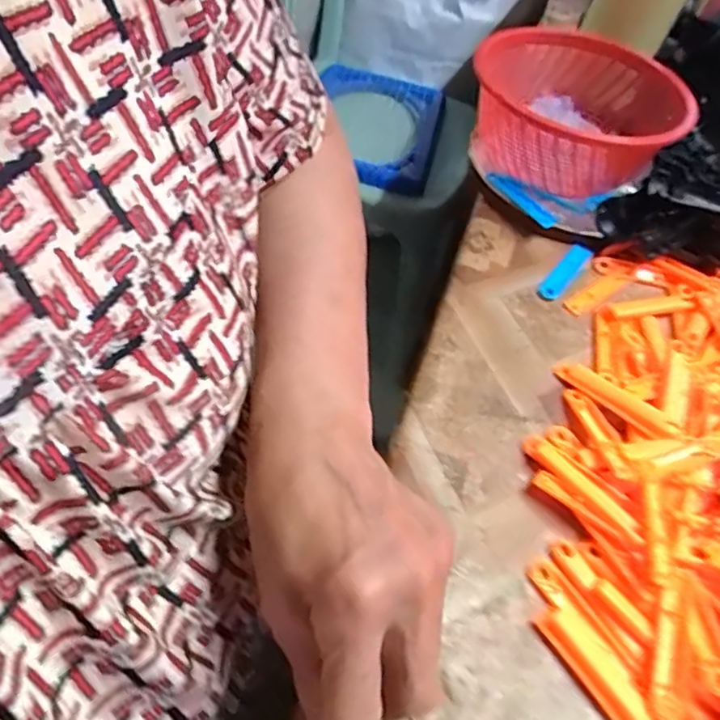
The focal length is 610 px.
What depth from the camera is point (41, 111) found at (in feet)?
0.549

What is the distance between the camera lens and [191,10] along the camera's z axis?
20.8 cm

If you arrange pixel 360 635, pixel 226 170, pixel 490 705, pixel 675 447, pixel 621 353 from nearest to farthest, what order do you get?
pixel 360 635
pixel 226 170
pixel 490 705
pixel 675 447
pixel 621 353

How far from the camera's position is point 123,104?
192 mm

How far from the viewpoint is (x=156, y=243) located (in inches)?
8.03

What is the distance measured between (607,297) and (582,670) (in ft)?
0.895

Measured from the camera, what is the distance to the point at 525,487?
35.7 cm

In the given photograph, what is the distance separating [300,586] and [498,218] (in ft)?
1.240

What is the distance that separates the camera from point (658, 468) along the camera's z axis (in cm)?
35.7

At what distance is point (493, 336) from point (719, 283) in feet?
0.620

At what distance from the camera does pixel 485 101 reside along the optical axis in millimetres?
520

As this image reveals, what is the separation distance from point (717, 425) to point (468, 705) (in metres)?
0.234

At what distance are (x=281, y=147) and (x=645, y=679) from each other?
1.057 feet

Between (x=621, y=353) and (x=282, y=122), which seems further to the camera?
(x=621, y=353)

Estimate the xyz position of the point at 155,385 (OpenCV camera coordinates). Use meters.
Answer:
(-0.069, 0.009, 0.206)

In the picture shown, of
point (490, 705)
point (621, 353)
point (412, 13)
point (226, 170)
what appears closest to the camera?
point (226, 170)

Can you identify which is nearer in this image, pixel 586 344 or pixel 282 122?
pixel 282 122

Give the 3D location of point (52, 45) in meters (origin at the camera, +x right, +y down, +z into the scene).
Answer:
(-0.086, -0.088, 0.170)

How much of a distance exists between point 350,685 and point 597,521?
0.613ft

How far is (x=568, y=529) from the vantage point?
342mm

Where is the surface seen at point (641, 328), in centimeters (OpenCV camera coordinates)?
(20.7, -2.3, 44.5)

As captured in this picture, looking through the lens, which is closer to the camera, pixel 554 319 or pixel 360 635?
pixel 360 635

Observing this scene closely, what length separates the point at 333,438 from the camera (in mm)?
263
